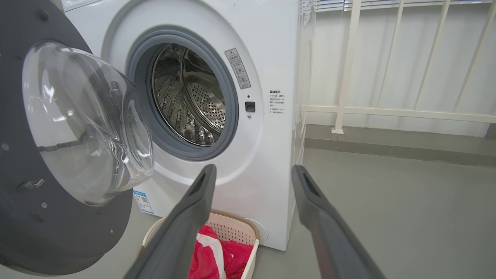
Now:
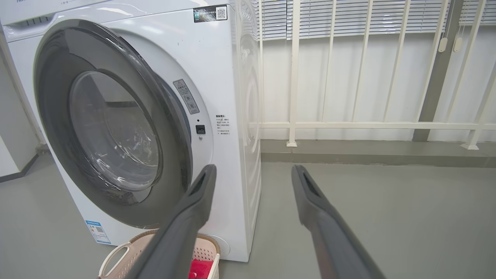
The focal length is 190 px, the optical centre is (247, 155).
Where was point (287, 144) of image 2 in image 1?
[332, 130]
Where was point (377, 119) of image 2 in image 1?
[445, 108]
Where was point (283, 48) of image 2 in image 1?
[338, 21]
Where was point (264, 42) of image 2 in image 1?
[317, 13]
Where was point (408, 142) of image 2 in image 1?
[479, 139]
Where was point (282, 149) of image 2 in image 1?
[326, 136]
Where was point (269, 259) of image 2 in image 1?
[308, 251]
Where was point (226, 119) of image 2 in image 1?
[282, 95]
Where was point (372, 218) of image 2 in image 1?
[430, 223]
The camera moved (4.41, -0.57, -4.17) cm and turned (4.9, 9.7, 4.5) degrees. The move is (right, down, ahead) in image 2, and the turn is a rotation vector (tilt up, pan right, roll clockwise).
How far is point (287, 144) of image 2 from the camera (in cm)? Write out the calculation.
Match in image 1: (332, 130)
Lens distortion: small
Without the rotation = (332, 130) rotated by (-4.9, -9.7, -4.5) degrees = (294, 142)
Parallax in x = 294 - 287 = 7 px, too small to triangulate
Estimated depth ≈ 143.2 cm
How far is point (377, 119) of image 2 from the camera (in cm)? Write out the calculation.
Match in image 1: (445, 108)
Lens distortion: too large to triangulate
Estimated depth ≈ 137.2 cm
